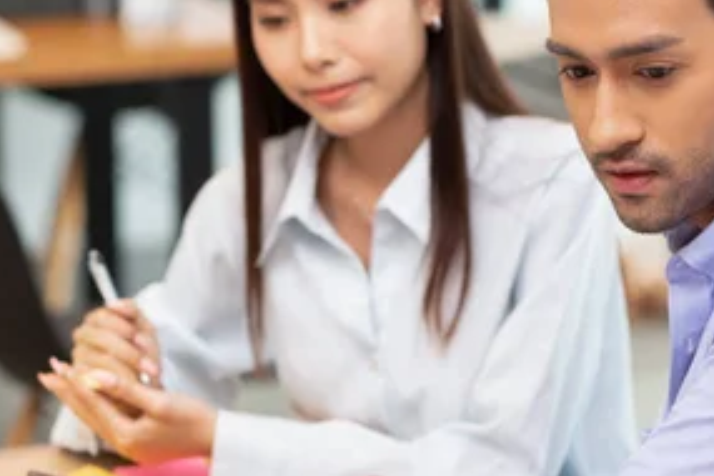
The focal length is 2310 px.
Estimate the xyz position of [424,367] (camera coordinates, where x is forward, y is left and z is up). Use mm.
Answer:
(2415, -71, -135)

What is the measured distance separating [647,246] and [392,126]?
323 cm

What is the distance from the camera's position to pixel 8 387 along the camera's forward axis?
527 cm

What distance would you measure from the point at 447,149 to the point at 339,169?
0.14m

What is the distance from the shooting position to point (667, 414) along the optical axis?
183 cm

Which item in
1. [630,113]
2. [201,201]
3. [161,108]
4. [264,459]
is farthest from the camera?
[161,108]

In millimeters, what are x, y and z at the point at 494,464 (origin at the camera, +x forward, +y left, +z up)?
(2275, -136, -224)

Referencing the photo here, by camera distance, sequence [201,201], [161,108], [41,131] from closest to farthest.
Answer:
[201,201] → [161,108] → [41,131]

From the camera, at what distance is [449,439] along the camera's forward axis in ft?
7.45

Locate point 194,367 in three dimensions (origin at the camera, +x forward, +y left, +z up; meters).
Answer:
(2.52, 0.18, -0.14)

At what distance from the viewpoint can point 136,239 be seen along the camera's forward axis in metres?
6.46

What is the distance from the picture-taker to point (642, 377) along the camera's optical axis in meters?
5.08

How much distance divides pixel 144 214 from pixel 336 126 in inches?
163

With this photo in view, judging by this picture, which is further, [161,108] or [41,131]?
[41,131]

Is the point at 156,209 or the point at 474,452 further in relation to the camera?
the point at 156,209

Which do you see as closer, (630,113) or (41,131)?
(630,113)

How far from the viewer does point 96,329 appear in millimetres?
2313

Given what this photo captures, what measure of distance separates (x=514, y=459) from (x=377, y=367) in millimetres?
226

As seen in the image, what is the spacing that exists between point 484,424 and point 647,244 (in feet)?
11.3

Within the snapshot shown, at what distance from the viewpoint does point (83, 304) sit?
18.1ft

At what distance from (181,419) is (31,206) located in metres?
4.28

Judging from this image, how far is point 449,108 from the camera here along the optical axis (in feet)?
8.08

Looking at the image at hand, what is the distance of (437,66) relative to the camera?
2.49 m
